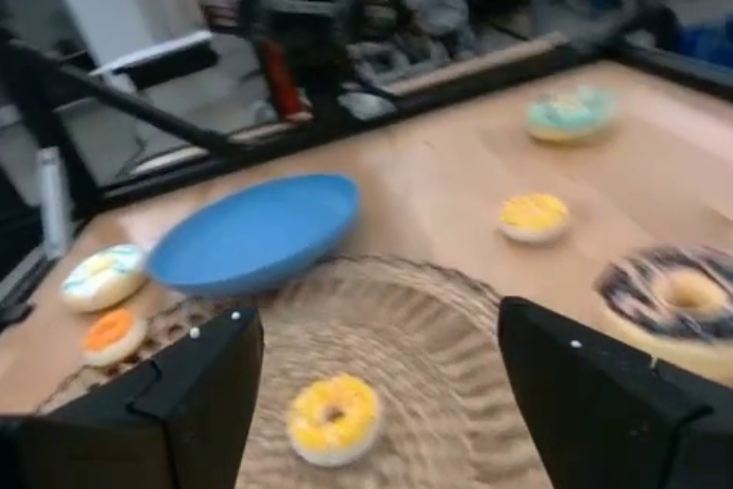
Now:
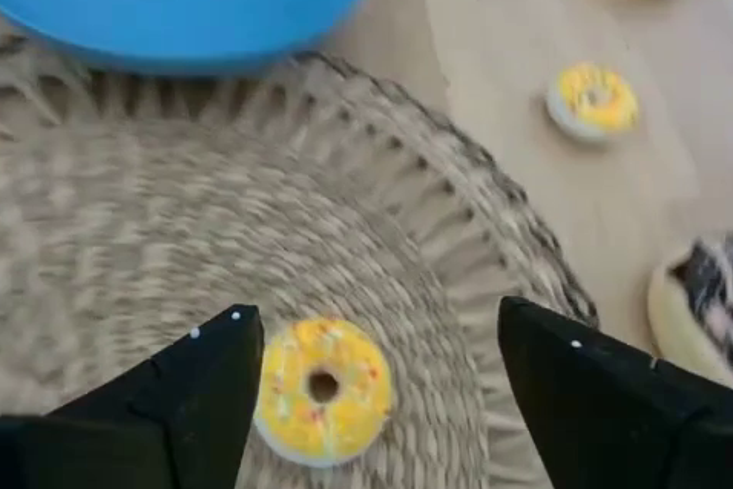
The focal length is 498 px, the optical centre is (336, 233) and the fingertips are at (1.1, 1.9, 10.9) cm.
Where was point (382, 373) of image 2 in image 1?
[369, 396]
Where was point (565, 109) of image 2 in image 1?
[510, 227]
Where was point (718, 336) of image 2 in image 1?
[633, 315]
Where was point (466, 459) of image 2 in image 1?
[452, 454]
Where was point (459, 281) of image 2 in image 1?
[442, 349]
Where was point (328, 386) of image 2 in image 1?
[340, 416]
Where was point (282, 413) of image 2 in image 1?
[301, 426]
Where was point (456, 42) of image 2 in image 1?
[438, 222]
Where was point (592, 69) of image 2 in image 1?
[525, 198]
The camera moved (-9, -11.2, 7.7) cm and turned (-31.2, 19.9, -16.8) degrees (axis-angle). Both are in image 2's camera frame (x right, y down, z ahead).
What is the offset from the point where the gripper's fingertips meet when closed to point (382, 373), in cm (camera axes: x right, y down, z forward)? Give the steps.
Same point in image 1: (369, 396)
Lens distortion: small
Without the rotation = (369, 396) rotated by (31.2, -19.9, 16.8) degrees = (182, 95)
Shift in y = 95 - 373 = -278 px
Pixels from centre = 95 - 233 = -138 px
Depth = (focal length × move down - pixels from centre × move ahead) / shift = (498 × (-11.2) - (-138) × 7.7) / (-278) = (-5577.6 - (-1062.6)) / (-278) = -4515 / (-278) = 16.2 cm
Right of the camera = (x - centre x) × depth / focal length = (382 - 336) × 16.2 / 498 = 1.5 cm
Down from the camera = (y - centre y) × depth / focal length = (373 - 233) × 16.2 / 498 = 4.6 cm
Offset = (right, down, depth) - fingertips = (1.5, 4.6, 16.2) - (1.1, 1.9, 10.9) = (0.4, 2.7, 5.3) cm
Is that point where the fingertips would close? no
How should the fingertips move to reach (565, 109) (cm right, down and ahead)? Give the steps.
Same point in image 1: (510, 227)
Lens distortion: small
Without the rotation = (510, 227) rotated by (31.2, -19.9, 16.8) degrees = (377, -32)
Shift in x = 377 - 565 = -188 px
Pixels from centre = 377 - 336 = 41 px
Depth = (focal length × move right - pixels from centre × move ahead) / shift = (498 × (-9) - 41 × 7.7) / (-188) = (-4482 - 315.7) / (-188) = -4797.7 / (-188) = 25.5 cm
Right of the camera = (x - centre x) × depth / focal length = (565 - 336) × 25.5 / 498 = 11.7 cm
Down from the camera = (y - centre y) × depth / focal length = (109 - 233) × 25.5 / 498 = -6.3 cm
Offset = (right, down, depth) - fingertips = (11.7, -6.3, 25.5) - (1.1, 1.9, 10.9) = (10.6, -8.2, 14.6) cm
Is that point where the fingertips would close? no
